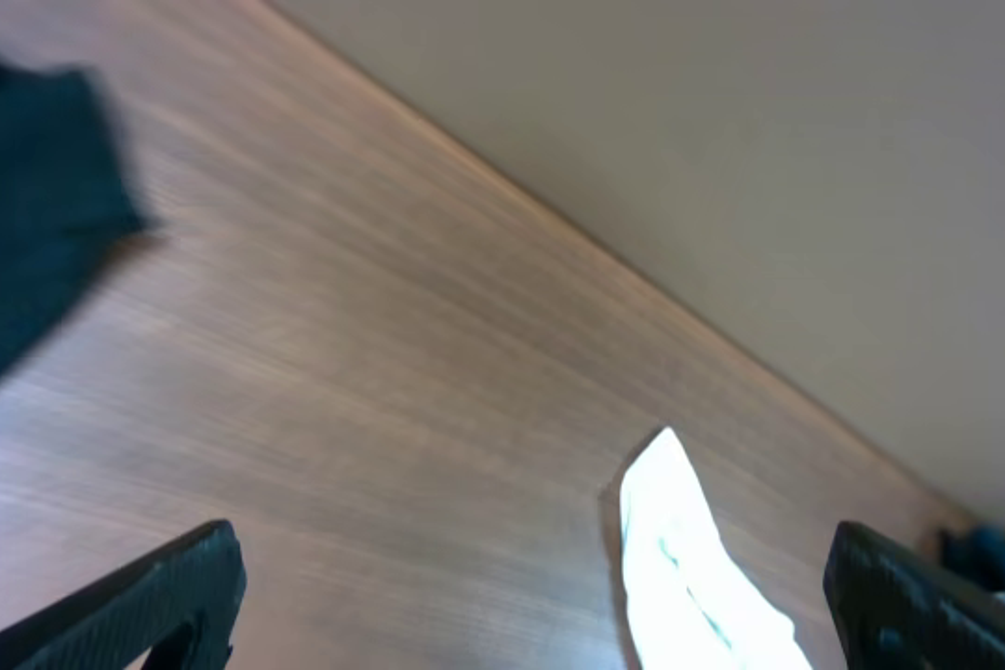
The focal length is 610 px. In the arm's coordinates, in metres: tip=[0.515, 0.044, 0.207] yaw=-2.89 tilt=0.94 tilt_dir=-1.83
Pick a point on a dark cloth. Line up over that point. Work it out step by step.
Dark cloth: at (40, 211)
Spot straight below the gripper: (261, 541)
Gap right in the image ≈ -0.105 m
Gap up in the image ≈ 0.125 m
Image right, in the arm's axes = (cos(yaw), sin(yaw)) = (cos(-2.89), sin(-2.89)) = (-0.969, -0.249)
Image up, in the arm's axes = (-sin(yaw), cos(yaw)) = (0.249, -0.969)
Move = gap right × image right + gap up × image up = -0.105 × (-0.969, -0.249) + 0.125 × (0.249, -0.969) = (0.133, -0.095) m
Target = tip + move = (0.515, 0.044) + (0.133, -0.095) = (0.648, -0.051) m
Distance to move = √(0.133² + (-0.095)²) = 0.163 m
Lined up before moving (within 0.02 m)? 0.163 ≥ 0.02, so no
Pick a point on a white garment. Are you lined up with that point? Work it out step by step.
White garment: at (706, 624)
Spot straight below the gripper: (261, 541)
Gap right in the image ≈ 0.287 m
Gap up in the image ≈ -0.052 m
Image right, in the arm's axes = (cos(yaw), sin(yaw)) = (cos(-2.89), sin(-2.89)) = (-0.969, -0.249)
Image up, in the arm's axes = (-sin(yaw), cos(yaw)) = (0.249, -0.969)
Move = gap right × image right + gap up × image up = 0.287 × (-0.969, -0.249) + (-0.052) × (0.249, -0.969) = (-0.291, -0.021) m
Target = tip + move = (0.515, 0.044) + (-0.291, -0.021) = (0.224, 0.023) m
Distance to move = √((-0.291)² + (-0.021)²) = 0.292 m
Lined up (within 0.02 m)? 0.292 ≥ 0.02, so no
